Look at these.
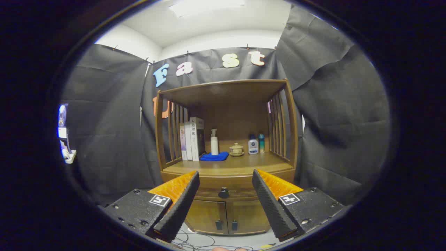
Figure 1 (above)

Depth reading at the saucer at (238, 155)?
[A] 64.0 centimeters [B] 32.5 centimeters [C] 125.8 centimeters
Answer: [A] 64.0 centimeters
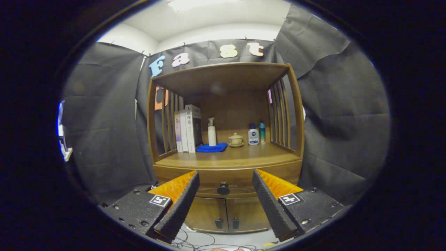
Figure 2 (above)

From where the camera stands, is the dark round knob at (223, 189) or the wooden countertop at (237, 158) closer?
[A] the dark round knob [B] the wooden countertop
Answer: [A] the dark round knob
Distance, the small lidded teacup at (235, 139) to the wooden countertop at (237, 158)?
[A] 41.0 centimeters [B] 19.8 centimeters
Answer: [B] 19.8 centimeters
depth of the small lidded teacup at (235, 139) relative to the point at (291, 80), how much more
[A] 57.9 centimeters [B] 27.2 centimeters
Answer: [B] 27.2 centimeters
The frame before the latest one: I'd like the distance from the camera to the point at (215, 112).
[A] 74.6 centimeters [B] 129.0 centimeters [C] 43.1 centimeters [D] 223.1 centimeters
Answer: [A] 74.6 centimeters
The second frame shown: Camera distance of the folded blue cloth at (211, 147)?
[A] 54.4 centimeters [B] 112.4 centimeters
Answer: [A] 54.4 centimeters
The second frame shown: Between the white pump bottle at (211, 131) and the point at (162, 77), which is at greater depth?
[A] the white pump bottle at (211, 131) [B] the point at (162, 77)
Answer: [A] the white pump bottle at (211, 131)
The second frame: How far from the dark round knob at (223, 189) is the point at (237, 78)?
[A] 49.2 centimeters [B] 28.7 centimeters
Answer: [A] 49.2 centimeters
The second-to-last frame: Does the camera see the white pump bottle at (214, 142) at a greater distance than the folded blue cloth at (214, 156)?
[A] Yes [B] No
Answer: [A] Yes
